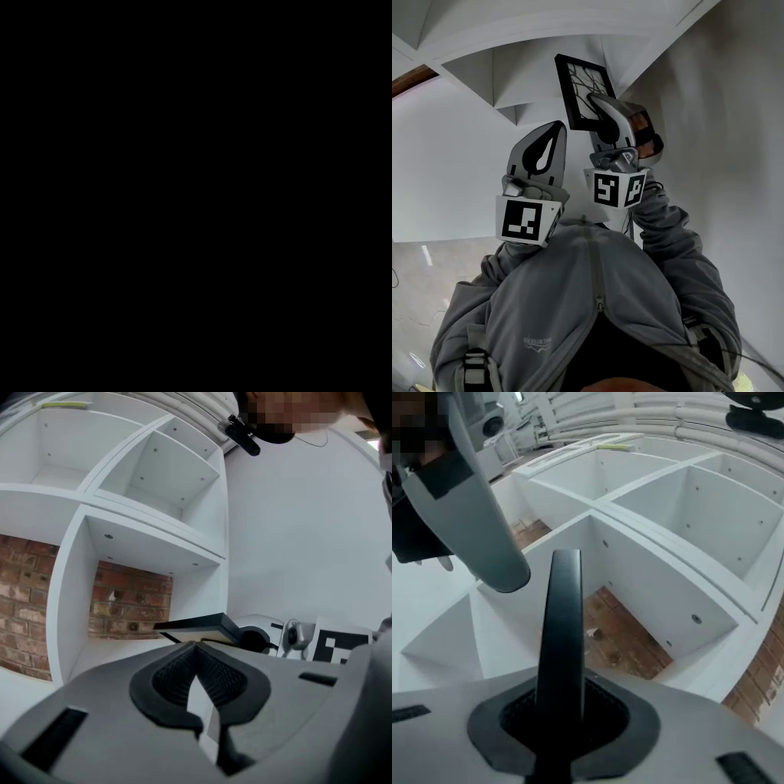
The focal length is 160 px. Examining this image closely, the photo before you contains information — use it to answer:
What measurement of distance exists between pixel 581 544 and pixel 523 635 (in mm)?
217

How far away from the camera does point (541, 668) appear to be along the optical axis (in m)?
0.062

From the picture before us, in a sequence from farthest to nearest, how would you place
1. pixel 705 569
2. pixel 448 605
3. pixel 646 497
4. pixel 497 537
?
pixel 646 497, pixel 448 605, pixel 705 569, pixel 497 537

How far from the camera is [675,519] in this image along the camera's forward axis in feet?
1.387

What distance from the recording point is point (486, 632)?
0.579 feet

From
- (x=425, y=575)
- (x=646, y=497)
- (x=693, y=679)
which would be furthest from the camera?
(x=425, y=575)

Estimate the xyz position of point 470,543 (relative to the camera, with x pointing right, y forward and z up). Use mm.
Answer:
(-51, 55, 20)

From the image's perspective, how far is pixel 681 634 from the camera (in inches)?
8.53

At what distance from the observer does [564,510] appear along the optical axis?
38.8 centimetres

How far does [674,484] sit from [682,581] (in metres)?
0.308

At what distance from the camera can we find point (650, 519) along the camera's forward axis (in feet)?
1.158

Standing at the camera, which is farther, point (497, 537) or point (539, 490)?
point (539, 490)

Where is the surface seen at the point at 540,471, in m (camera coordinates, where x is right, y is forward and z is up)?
(-0.164, 0.473, 0.428)

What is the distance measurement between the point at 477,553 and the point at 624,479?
2.099 feet

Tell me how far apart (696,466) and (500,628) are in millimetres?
557

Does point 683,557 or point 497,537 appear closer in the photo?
point 497,537

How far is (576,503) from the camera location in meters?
0.304

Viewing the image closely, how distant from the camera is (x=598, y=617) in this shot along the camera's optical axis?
474 millimetres

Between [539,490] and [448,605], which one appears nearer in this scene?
[448,605]

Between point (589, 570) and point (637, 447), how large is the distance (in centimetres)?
74.2

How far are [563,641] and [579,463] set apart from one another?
2.269ft

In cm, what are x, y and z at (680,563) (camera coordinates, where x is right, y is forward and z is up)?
(10.3, 16.2, 2.6)

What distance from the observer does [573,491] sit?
590mm
